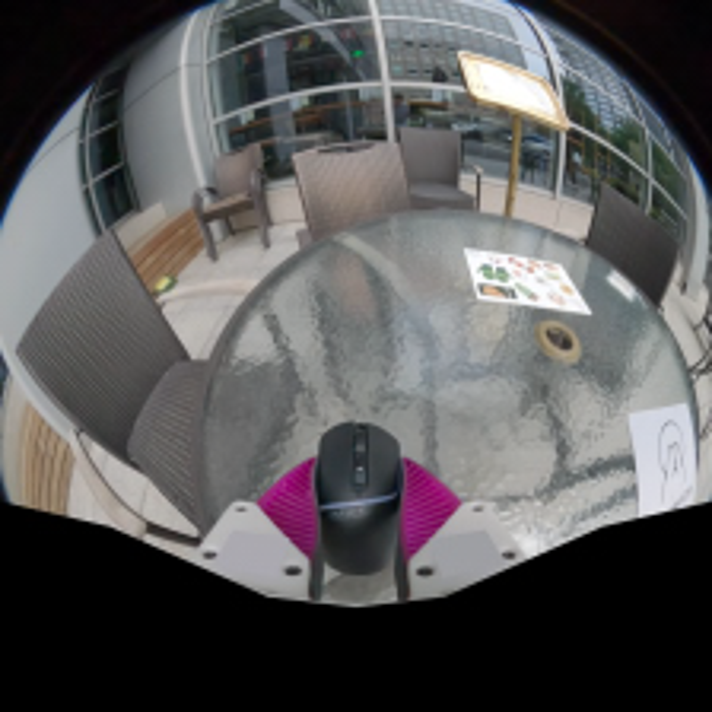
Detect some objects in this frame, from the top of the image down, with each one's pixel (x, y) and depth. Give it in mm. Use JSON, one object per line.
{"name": "brown wicker chair", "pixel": [430, 154], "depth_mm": 1787}
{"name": "brown wicker chair", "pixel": [239, 176], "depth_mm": 2080}
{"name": "brown wicker chair", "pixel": [341, 185], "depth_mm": 1034}
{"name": "wooden bench", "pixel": [166, 249], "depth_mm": 2054}
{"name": "paper with colorful pictures", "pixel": [497, 278], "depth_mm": 397}

